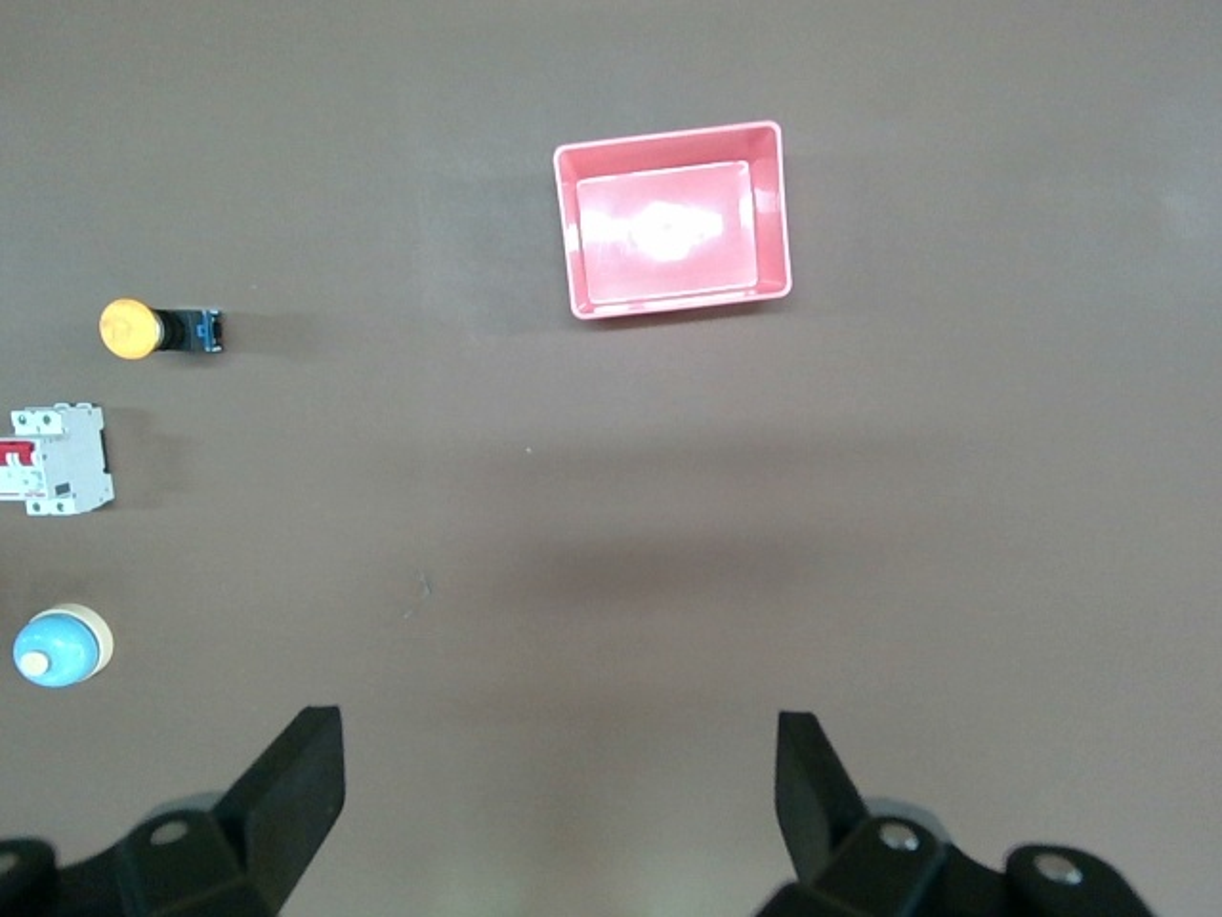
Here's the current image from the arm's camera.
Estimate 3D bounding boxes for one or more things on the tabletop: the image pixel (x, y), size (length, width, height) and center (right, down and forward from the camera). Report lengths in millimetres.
- pink plastic tray: [684, 218]; [148, 113, 51]; [41, -161, 516] mm

